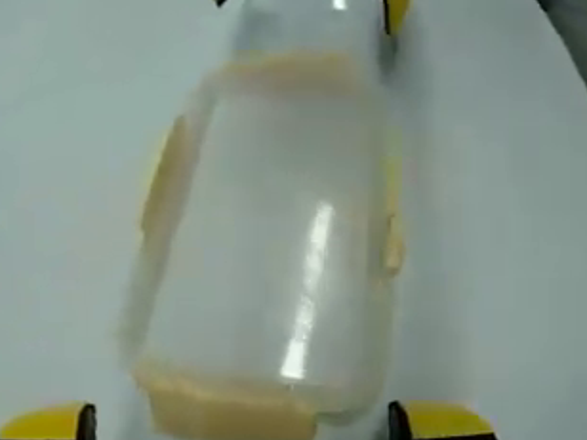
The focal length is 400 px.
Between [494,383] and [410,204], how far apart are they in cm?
9.2

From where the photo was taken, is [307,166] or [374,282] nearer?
[374,282]

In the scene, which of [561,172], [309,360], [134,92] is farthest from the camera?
[134,92]

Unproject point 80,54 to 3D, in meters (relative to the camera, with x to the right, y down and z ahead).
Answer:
(-0.162, -0.131, 0.265)

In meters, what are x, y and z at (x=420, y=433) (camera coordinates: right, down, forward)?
(0.033, 0.053, 0.087)

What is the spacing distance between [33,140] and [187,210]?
0.13 meters

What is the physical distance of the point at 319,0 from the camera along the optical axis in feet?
0.92

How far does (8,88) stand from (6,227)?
14.4 centimetres

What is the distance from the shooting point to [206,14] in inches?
10.88

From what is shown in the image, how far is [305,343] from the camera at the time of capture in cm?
15.9

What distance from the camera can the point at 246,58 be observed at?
0.25 m

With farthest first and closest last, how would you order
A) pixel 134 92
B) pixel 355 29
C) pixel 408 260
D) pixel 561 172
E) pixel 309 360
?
pixel 355 29, pixel 134 92, pixel 561 172, pixel 408 260, pixel 309 360

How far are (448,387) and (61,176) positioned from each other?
0.23 m

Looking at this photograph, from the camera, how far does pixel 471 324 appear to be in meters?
0.16

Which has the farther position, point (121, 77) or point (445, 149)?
point (121, 77)

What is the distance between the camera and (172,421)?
0.14 m

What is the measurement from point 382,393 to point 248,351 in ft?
0.19

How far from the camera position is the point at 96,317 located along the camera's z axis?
16.6 centimetres

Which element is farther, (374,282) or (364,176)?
(364,176)

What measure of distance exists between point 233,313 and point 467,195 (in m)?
0.13

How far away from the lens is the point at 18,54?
0.28 m

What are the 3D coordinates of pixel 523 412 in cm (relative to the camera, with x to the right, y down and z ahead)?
(10.2, 8.1, 14.0)

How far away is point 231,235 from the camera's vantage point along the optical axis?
184mm
